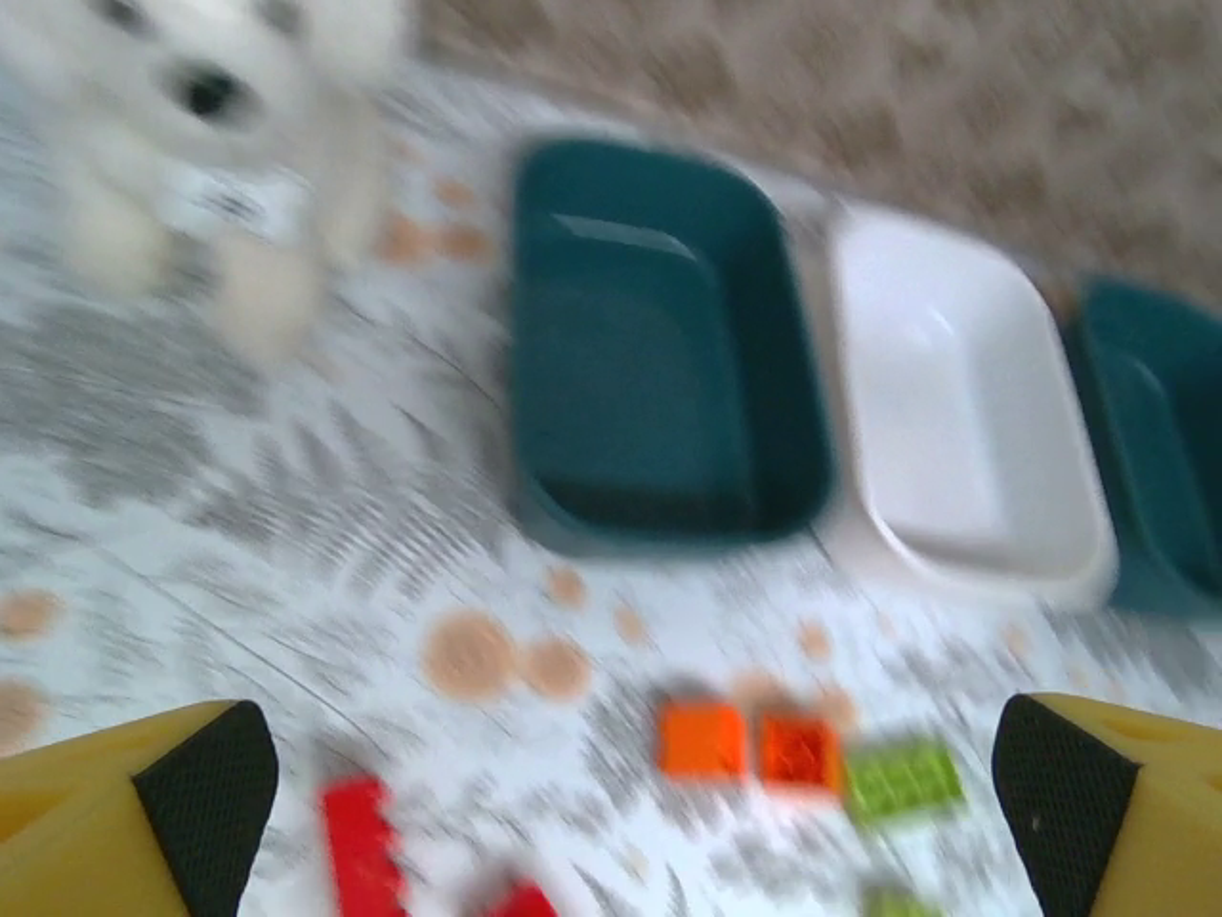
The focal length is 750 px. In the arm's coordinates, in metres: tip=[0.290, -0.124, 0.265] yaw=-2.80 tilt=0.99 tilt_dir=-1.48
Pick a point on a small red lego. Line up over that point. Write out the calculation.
Small red lego: pixel (371, 887)
Going straight down, the gripper lands at: (417, 819)
Gap right in the picture: about -0.017 m
Gap up in the picture: about -0.023 m
Picture right, in the arm's axes = (cos(yaw), sin(yaw)) = (cos(-2.80), sin(-2.80)) = (-0.942, -0.335)
Picture up, in the arm's axes = (-sin(yaw), cos(yaw)) = (0.335, -0.942)
Move = gap right * picture right + gap up * picture up = -0.017 * (-0.942, -0.335) + (-0.023) * (0.335, -0.942) = (0.008, 0.027) m
Target = tip + move = (0.290, -0.124) + (0.008, 0.027) = (0.298, -0.097) m
Distance to move = sqrt(0.008^2 + 0.027^2) = 0.028 m
Lined up before the move (within 0.02 m)? 0.028 >= 0.02, so no
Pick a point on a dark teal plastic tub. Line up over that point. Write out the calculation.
Dark teal plastic tub: pixel (673, 425)
Going straight down, the gripper lands at: (417, 819)
Gap right in the picture: about 0.118 m
Gap up in the picture: about 0.203 m
Picture right, in the arm's axes = (cos(yaw), sin(yaw)) = (cos(-2.80), sin(-2.80)) = (-0.942, -0.335)
Picture up, in the arm's axes = (-sin(yaw), cos(yaw)) = (0.335, -0.942)
Move = gap right * picture right + gap up * picture up = 0.118 * (-0.942, -0.335) + 0.203 * (0.335, -0.942) = (-0.043, -0.231) m
Target = tip + move = (0.290, -0.124) + (-0.043, -0.231) = (0.247, -0.355) m
Distance to move = sqrt((-0.043)^2 + (-0.231)^2) = 0.235 m
Lined up before the move (within 0.02 m)? 0.235 >= 0.02, so no
